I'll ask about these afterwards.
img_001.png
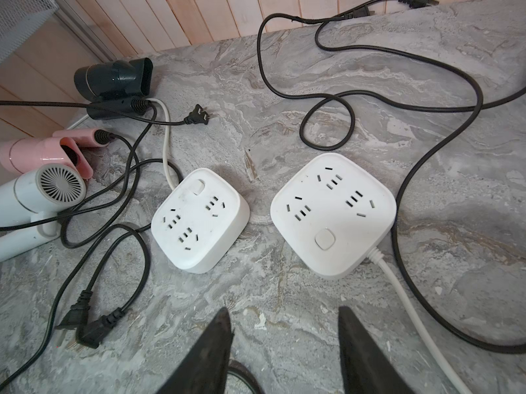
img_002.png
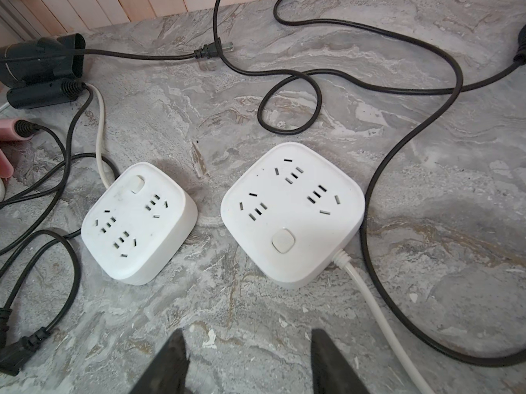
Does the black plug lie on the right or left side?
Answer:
left
